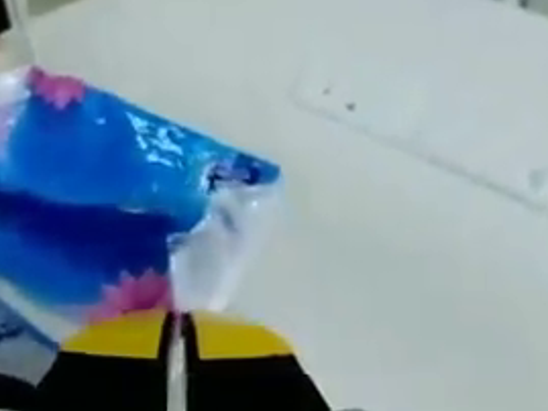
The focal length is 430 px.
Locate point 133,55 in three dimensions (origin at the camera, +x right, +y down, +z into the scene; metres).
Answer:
(-0.165, -0.178, 0.474)

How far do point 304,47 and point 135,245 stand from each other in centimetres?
41.9

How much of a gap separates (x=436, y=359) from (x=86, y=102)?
0.784ft

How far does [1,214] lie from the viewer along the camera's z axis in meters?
0.148

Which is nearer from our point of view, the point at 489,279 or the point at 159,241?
the point at 159,241

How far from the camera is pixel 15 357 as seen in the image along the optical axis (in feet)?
0.688

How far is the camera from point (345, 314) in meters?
0.258

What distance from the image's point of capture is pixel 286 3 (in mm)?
614

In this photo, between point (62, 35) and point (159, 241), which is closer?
point (159, 241)

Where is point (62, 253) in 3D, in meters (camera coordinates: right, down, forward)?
(-0.078, 0.020, 0.148)

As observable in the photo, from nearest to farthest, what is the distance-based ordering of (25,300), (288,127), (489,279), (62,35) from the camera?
1. (25,300)
2. (489,279)
3. (288,127)
4. (62,35)

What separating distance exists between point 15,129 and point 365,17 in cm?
55.5

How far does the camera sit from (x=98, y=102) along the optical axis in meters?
0.176

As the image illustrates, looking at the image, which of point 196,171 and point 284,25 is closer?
point 196,171

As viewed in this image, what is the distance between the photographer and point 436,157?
36.7 cm

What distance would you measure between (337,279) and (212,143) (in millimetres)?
141

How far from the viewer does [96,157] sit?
6.51 inches

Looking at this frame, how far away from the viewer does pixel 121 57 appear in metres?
0.466

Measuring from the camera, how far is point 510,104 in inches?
17.27

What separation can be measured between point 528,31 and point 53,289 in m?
0.778

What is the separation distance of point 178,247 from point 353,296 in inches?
6.15

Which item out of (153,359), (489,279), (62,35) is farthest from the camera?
(62,35)

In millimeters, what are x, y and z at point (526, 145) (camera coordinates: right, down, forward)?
(262, -45, 387)
